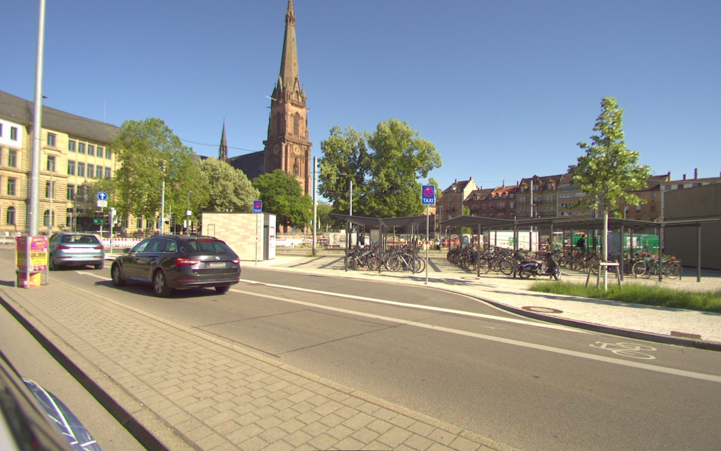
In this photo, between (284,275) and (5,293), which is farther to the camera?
(284,275)

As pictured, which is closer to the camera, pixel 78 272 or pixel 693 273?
pixel 78 272

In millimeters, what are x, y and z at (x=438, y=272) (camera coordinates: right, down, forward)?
(3983, 2227, 17833)

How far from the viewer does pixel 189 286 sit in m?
8.47

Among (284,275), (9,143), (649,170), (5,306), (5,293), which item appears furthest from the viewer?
(9,143)

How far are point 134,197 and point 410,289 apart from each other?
6029 cm

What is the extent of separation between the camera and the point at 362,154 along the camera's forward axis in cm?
6616

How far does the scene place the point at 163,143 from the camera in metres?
67.2

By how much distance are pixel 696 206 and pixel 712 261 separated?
3.20m

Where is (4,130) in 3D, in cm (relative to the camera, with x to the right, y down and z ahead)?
(-5582, -1457, 5973)

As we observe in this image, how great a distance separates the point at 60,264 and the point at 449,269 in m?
17.0

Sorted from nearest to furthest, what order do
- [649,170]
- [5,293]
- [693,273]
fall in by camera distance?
[5,293] < [649,170] < [693,273]

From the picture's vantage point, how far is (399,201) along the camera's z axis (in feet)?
192

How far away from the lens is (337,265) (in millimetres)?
21169

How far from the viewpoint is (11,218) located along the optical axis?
2422 inches

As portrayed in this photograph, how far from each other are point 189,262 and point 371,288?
17.1ft

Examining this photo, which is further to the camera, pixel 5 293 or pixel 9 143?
pixel 9 143

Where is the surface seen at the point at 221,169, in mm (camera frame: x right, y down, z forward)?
(-25879, -10310, 72547)

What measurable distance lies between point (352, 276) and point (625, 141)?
10.0 meters

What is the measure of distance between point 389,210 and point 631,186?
46378 millimetres

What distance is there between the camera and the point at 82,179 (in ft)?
233

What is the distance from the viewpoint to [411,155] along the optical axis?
60.4m

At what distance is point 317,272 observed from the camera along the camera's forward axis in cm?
1610
